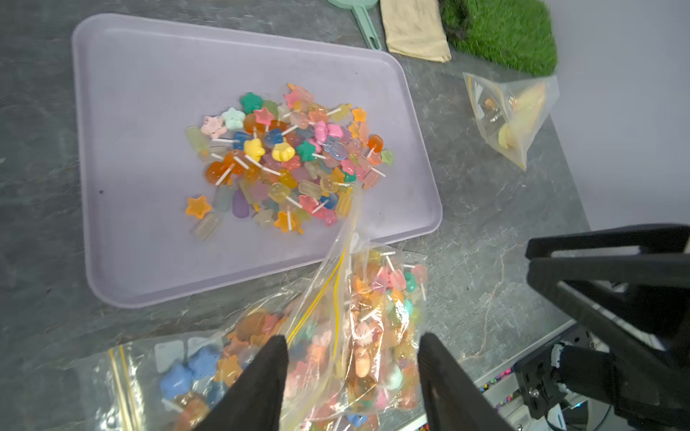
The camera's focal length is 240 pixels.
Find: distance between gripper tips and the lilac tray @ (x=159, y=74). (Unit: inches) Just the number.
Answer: 12.2
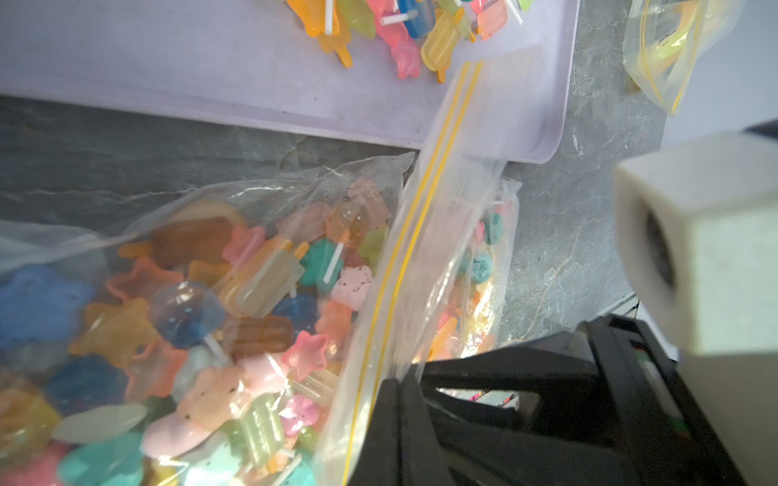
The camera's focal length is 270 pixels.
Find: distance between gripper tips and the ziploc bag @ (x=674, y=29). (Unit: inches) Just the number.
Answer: 17.0
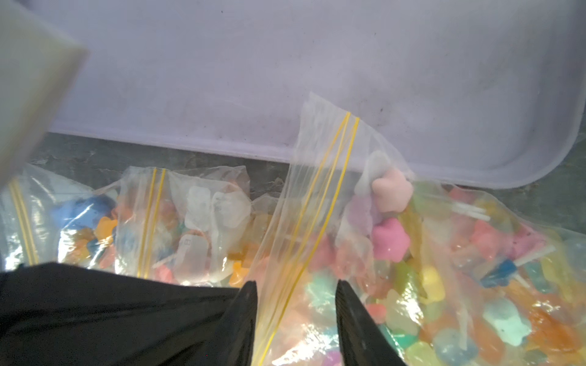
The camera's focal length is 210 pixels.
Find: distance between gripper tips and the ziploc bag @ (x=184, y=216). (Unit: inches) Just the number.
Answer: 3.4
